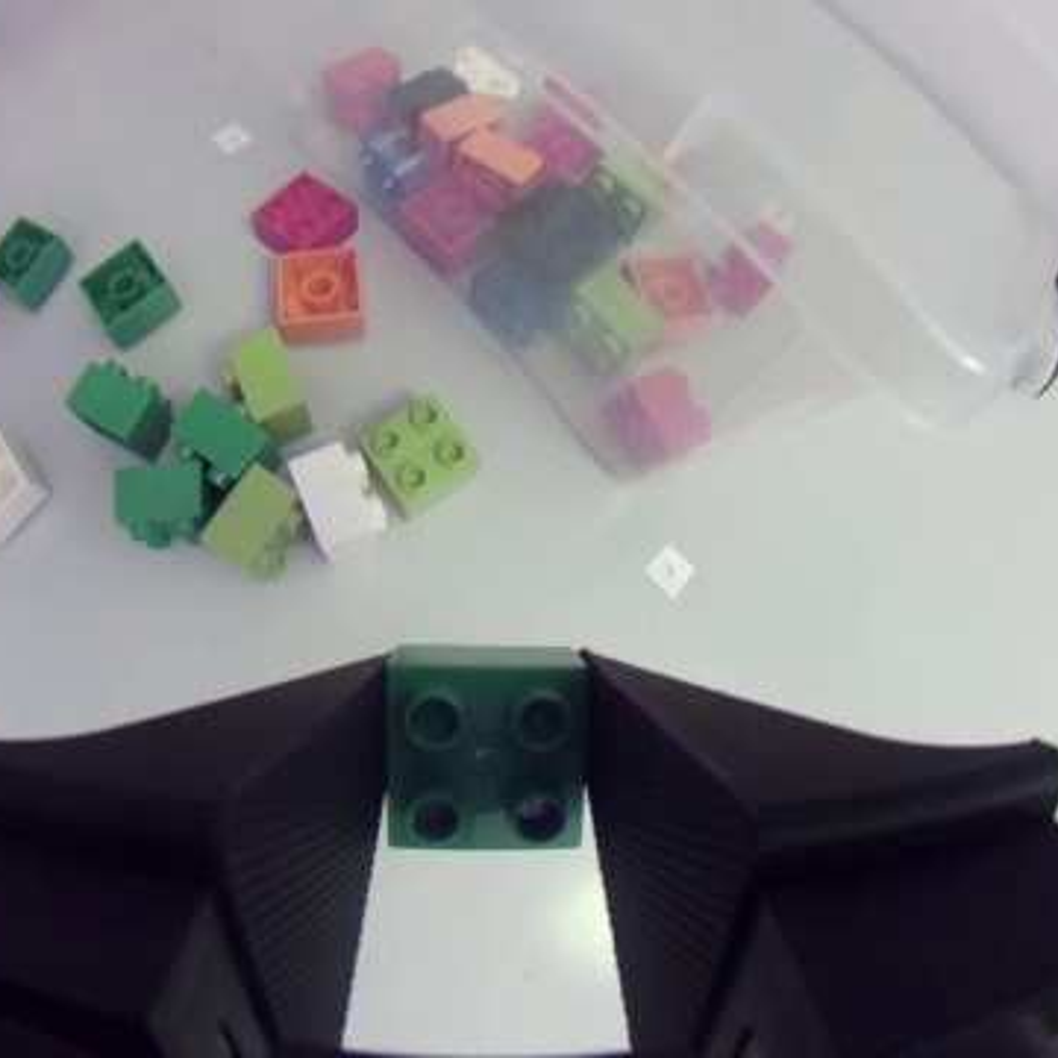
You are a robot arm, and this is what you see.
(1) Is the green brick at 421,456 too wide for fingers limited to a 5 cm opening?
Solution: no
(2) Relative to the magenta brick at 304,218, how far left/right, up/down and forward/back is the green brick at 421,456, using the camera's directions? Roughly is fine.
Solution: right: 5 cm, down: 10 cm, back: 1 cm
(3) Taking the green brick at 421,456 as the starting point, is the container at 715,218 up or down in the frame?
Solution: up
(4) Which direction, right or left, would a robot push the container at 715,218 to get it to the green brick at 421,456?
Solution: left
(5) Would carrying the container at 715,218 to the green brick at 421,456 move it farther from the camera or closer to the camera?
Solution: farther
